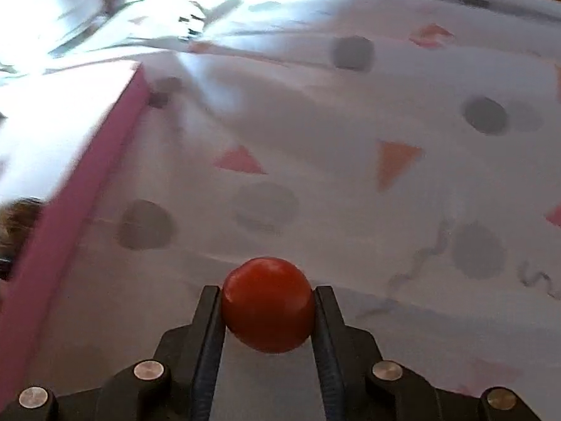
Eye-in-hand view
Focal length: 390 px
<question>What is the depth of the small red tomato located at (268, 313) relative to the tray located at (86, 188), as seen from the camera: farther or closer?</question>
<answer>closer</answer>
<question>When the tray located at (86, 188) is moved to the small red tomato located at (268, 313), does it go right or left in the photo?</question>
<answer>right</answer>
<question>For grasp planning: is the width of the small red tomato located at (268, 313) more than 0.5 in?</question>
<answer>yes</answer>
